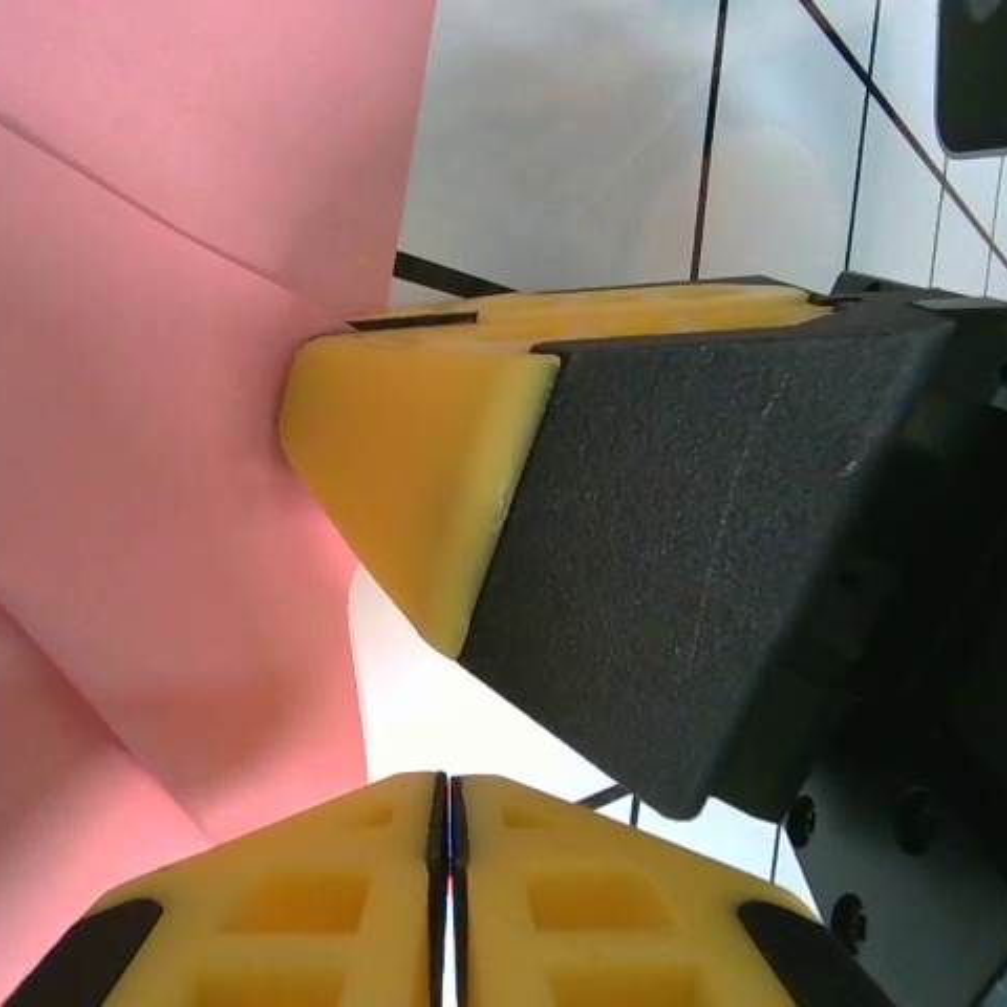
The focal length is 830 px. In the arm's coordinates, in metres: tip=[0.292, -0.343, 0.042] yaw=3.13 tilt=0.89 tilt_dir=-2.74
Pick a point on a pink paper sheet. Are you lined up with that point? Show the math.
Pink paper sheet: at (68, 225)
Going straight down, the gripper lands at: (270, 730)
Error right in the image ≈ -0.024 m
Error up in the image ≈ 0.065 m
Image right, in the arm's axes = (cos(yaw), sin(yaw)) = (cos(3.13), sin(3.13)) = (-1.000, 0.012)
Image up, in the arm's axes = (-sin(yaw), cos(yaw)) = (-0.012, -1.000)
Move = error right × image right + error up × image up = -0.024 × (-1.000, 0.012) + 0.065 × (-0.012, -1.000) = (0.023, -0.065) m
Target = tip + move = (0.292, -0.343) + (0.023, -0.065) = (0.315, -0.408) m
Length of the move = √(0.023² + (-0.065)²) = 0.069 m
Lined up (within 0.02 m)? 0.069 ≥ 0.02, so no
